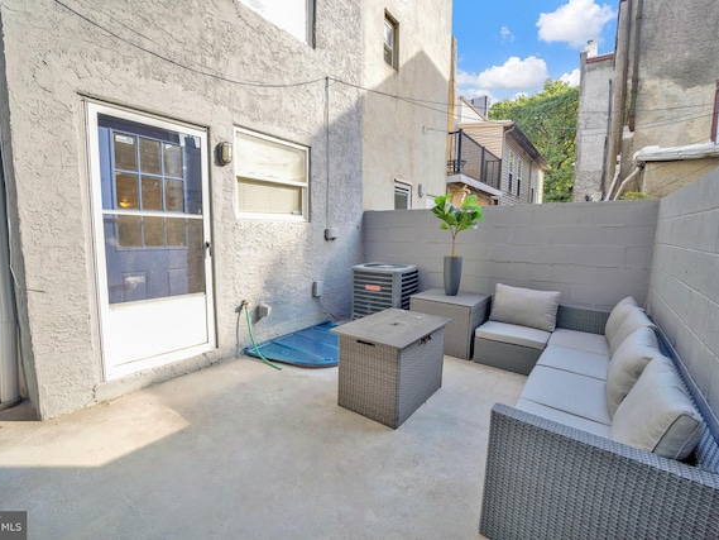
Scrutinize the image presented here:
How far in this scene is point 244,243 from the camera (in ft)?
12.2

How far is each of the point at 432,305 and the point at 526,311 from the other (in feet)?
3.11

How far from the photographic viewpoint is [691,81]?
22.0 feet

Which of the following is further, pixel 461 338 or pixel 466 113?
pixel 466 113

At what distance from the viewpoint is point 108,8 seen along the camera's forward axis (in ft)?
8.28

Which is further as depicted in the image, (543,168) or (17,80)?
(543,168)

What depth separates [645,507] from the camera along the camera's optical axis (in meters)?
1.24

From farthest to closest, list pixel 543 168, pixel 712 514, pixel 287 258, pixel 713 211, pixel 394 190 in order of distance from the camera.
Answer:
pixel 543 168 > pixel 394 190 > pixel 287 258 > pixel 713 211 > pixel 712 514

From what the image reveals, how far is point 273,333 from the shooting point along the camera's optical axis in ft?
13.7

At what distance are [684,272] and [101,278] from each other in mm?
4039

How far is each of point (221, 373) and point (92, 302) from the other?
1255 mm

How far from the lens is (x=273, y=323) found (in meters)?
4.17

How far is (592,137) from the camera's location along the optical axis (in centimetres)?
1083

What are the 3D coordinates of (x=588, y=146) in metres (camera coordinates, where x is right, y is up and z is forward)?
(6.85, 3.72, 10.91)

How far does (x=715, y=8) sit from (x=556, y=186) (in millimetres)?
16573

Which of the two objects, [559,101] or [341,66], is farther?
[559,101]

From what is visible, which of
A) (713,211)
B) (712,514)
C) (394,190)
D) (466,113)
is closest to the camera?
(712,514)

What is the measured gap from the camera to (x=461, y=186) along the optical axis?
33.7 feet

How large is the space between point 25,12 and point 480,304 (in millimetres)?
4390

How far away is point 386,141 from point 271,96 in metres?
2.77

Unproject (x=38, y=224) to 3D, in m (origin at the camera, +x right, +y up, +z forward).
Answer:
(-2.17, 0.31, 2.27)

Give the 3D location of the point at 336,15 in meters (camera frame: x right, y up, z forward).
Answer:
(-0.32, 3.48, 4.81)

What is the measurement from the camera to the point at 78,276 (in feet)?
8.14
